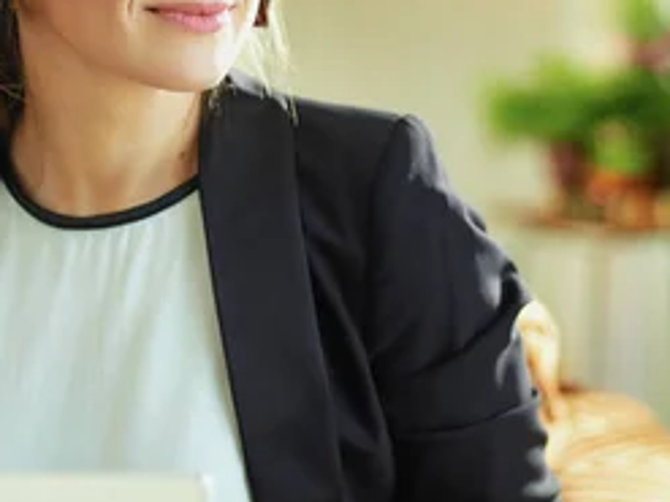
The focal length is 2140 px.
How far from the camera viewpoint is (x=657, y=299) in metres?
4.09

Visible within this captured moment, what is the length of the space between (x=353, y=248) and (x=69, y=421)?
224 millimetres

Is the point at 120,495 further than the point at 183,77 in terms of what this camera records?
No

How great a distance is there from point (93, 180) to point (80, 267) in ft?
0.21

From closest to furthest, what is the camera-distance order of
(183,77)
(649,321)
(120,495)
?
(120,495) < (183,77) < (649,321)

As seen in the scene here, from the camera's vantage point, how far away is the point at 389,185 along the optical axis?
1.45m

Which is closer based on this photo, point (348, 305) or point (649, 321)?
point (348, 305)

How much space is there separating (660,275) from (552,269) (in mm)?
453

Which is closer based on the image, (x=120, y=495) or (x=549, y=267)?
(x=120, y=495)

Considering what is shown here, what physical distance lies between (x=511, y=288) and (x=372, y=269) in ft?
0.36

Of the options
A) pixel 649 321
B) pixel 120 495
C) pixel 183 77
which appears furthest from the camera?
pixel 649 321

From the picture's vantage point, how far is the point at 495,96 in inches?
157

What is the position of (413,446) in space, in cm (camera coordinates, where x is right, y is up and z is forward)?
(5, -13, 146)

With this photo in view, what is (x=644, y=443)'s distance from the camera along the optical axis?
6.26 feet

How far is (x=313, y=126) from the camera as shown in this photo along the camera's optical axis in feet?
4.88

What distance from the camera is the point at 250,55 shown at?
63.6 inches

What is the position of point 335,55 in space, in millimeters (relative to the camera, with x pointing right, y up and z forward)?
(0, 429, 4701)

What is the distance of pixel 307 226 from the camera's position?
1.46 meters

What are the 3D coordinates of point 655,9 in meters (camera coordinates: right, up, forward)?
(0.60, 0.45, 4.00)

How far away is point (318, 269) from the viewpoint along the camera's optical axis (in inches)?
57.0

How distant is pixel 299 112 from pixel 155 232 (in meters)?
0.13

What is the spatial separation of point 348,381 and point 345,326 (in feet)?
0.14

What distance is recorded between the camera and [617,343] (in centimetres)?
402
